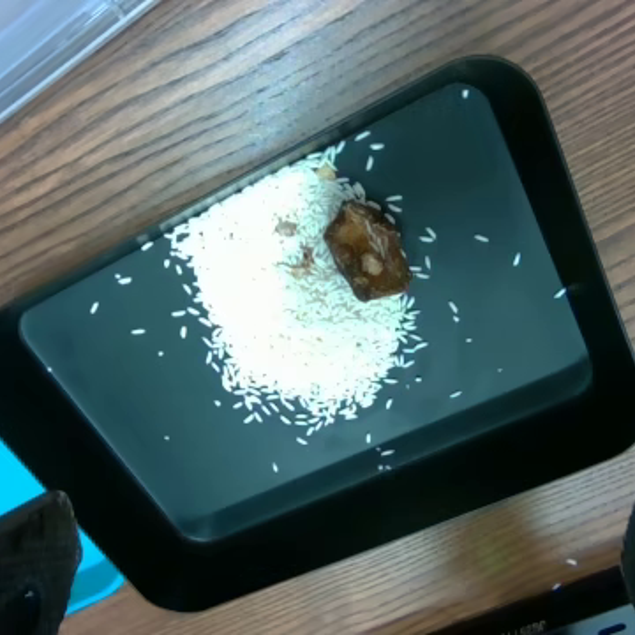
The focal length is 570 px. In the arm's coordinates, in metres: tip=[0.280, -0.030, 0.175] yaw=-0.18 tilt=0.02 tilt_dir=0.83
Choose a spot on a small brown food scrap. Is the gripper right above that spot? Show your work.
Small brown food scrap: pixel (362, 237)
Where the gripper would land: (346, 245)
Offset right in the picture ≈ 0.007 m
Offset up in the picture ≈ 0.003 m
Picture right, in the arm's axes = (cos(yaw), sin(yaw)) = (cos(-0.18), sin(-0.18)) = (0.984, -0.179)
Picture up, in the arm's axes = (-sin(yaw), cos(yaw)) = (0.179, 0.984)
Move = offset right · picture right + offset up · picture up = 0.007 · (0.984, -0.179) + 0.003 · (0.179, 0.984) = (0.007, 0.002) m
Target = tip + move = (0.280, -0.030) + (0.007, 0.002) = (0.287, -0.028) m
Length of the move = √(0.007² + 0.002²) = 0.007 m
Lined up (within 0.02 m)? 0.007 < 0.02, so yes
